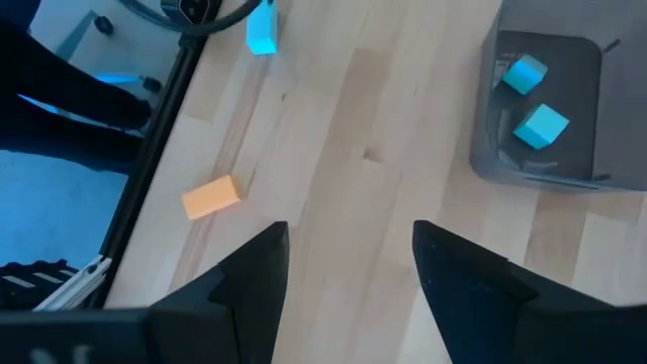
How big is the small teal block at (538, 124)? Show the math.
Real size ≈ 3.5 cm
Edge pixels: (527, 115), (555, 139)
Size in the image = √((555 − 527)² + (139 − 115)²) = 37 px
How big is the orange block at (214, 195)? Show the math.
Real size ≈ 6.4 cm
Edge pixels: (185, 208), (236, 187)
Size in the image = √((236 − 185)² + (208 − 187)²) = 55 px
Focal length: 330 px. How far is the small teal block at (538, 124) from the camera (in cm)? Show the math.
Distance = focal length × real size / size in the image = 330 × 3.5 / 37 = 31.2 cm
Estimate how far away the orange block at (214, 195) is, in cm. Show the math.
Distance = focal length × real size / size in the image = 330 × 6.4 / 55 = 38.4 cm
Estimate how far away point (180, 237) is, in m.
0.38
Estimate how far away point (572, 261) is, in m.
0.33
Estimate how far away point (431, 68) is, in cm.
38.3
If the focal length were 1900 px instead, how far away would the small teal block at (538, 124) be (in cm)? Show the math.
Distance = focal length × real size / size in the image = 1900 × 3.5 / 37 = 179.7 cm
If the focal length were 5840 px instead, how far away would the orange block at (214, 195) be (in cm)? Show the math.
Distance = focal length × real size / size in the image = 5840 × 6.4 / 55 = 679.6 cm
